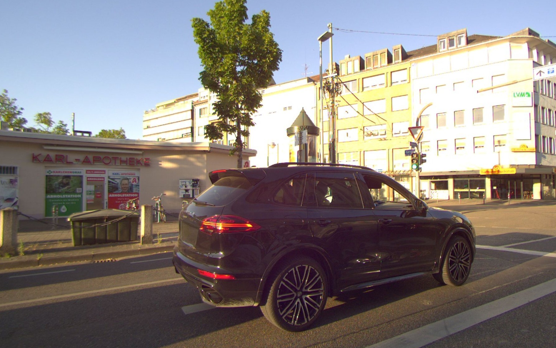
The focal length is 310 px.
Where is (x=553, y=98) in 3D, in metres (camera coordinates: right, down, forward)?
(32.05, -8.46, 35.03)

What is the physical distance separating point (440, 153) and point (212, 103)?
32549mm

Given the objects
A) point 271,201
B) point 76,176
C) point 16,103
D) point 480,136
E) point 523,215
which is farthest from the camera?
point 480,136

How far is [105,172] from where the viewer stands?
1690 cm

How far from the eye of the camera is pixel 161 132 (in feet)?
217

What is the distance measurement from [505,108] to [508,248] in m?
32.1

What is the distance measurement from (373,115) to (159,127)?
153ft

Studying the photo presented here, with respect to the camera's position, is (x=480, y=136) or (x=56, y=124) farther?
(x=56, y=124)

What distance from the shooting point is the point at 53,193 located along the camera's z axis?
15.7m

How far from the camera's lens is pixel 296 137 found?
1254cm

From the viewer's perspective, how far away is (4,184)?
14.5 m

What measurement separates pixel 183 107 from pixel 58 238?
56.8 metres

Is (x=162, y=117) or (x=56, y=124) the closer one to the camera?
(x=56, y=124)

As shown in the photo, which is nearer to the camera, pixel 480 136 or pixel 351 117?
pixel 480 136

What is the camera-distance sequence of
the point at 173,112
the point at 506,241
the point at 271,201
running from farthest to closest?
the point at 173,112, the point at 506,241, the point at 271,201

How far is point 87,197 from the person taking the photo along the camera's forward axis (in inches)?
648

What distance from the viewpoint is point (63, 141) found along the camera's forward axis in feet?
51.4

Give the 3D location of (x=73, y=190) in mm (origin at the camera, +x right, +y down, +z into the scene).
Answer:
(-10576, 811, 16193)

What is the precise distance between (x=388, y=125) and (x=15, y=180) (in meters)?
36.2

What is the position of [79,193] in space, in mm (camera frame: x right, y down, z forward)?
(-10327, 997, 16279)

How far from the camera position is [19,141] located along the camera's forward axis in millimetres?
14945

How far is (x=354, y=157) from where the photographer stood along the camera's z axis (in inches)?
1629

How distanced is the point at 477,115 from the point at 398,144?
1059cm
